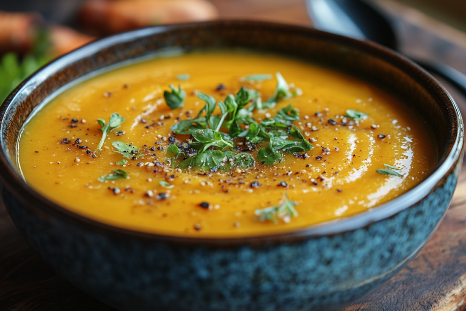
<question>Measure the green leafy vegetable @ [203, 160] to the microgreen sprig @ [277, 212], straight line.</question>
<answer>about 41 millimeters</answer>
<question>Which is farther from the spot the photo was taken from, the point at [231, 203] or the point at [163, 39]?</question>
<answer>the point at [163, 39]</answer>
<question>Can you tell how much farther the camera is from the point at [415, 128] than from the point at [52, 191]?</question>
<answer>about 38 millimeters</answer>
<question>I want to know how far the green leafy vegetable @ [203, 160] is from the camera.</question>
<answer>about 244 millimeters</answer>
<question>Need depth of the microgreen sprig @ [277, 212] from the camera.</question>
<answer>about 215 millimeters</answer>
